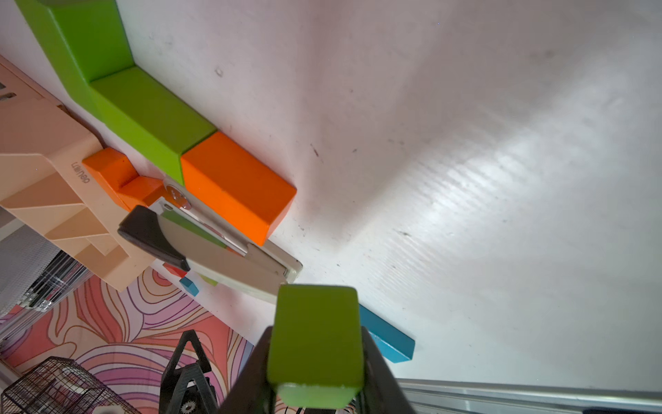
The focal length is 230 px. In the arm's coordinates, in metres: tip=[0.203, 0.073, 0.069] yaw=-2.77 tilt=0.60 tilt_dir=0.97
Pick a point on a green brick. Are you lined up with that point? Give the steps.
Green brick: pixel (77, 28)
Going straight down, the gripper lands at: (322, 338)
Gap right in the image: about -0.153 m
Gap up in the image: about 0.081 m
Image right, in the arm's axes = (cos(yaw), sin(yaw)) = (cos(-2.77), sin(-2.77)) = (-0.932, -0.363)
Image up, in the arm's axes = (-sin(yaw), cos(yaw)) = (0.363, -0.932)
Move = gap right * image right + gap up * image up = -0.153 * (-0.932, -0.363) + 0.081 * (0.363, -0.932) = (0.172, -0.020) m
Target = tip + move = (0.203, 0.073) + (0.172, -0.020) = (0.375, 0.053) m
Length of the move = sqrt(0.172^2 + (-0.020)^2) = 0.173 m
Lined up (within 0.02 m)? 0.173 >= 0.02, so no
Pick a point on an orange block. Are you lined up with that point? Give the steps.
Orange block: pixel (233, 183)
Going straight down, the gripper lands at: (322, 338)
Gap right in the image: about -0.077 m
Gap up in the image: about 0.021 m
Image right, in the arm's axes = (cos(yaw), sin(yaw)) = (cos(-2.77), sin(-2.77)) = (-0.932, -0.363)
Image up, in the arm's axes = (-sin(yaw), cos(yaw)) = (0.363, -0.932)
Move = gap right * image right + gap up * image up = -0.077 * (-0.932, -0.363) + 0.021 * (0.363, -0.932) = (0.079, 0.008) m
Target = tip + move = (0.203, 0.073) + (0.079, 0.008) = (0.282, 0.081) m
Length of the move = sqrt(0.079^2 + 0.008^2) = 0.079 m
Lined up (within 0.02 m)? 0.079 >= 0.02, so no
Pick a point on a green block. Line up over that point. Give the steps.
Green block: pixel (316, 348)
Going straight down, the gripper lands at: (322, 338)
Gap right in the image: about 0.003 m
Gap up in the image: about 0.020 m (measured in the arm's xy plane; from this camera angle, the point appears below the landing spot)
Image right, in the arm's axes = (cos(yaw), sin(yaw)) = (cos(-2.77), sin(-2.77)) = (-0.932, -0.363)
Image up, in the arm's axes = (-sin(yaw), cos(yaw)) = (0.363, -0.932)
Move = gap right * image right + gap up * image up = 0.003 * (-0.932, -0.363) + 0.020 * (0.363, -0.932) = (0.004, -0.020) m
Target = tip + move = (0.203, 0.073) + (0.004, -0.020) = (0.207, 0.053) m
Length of the move = sqrt(0.004^2 + (-0.020)^2) = 0.02040 m
Already lined up (within 0.02 m)? 0.02040 >= 0.02, so no
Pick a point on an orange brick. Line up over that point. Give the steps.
Orange brick: pixel (146, 188)
Going straight down, the gripper lands at: (322, 338)
Gap right in the image: about -0.228 m
Gap up in the image: about -0.052 m (measured in the arm's xy plane; from this camera angle, the point appears above the landing spot)
Image right, in the arm's axes = (cos(yaw), sin(yaw)) = (cos(-2.77), sin(-2.77)) = (-0.932, -0.363)
Image up, in the arm's axes = (-sin(yaw), cos(yaw)) = (0.363, -0.932)
Move = gap right * image right + gap up * image up = -0.228 * (-0.932, -0.363) + (-0.052) * (0.363, -0.932) = (0.194, 0.131) m
Target = tip + move = (0.203, 0.073) + (0.194, 0.131) = (0.397, 0.204) m
Length of the move = sqrt(0.194^2 + 0.131^2) = 0.234 m
Already lined up (within 0.02 m)? 0.234 >= 0.02, so no
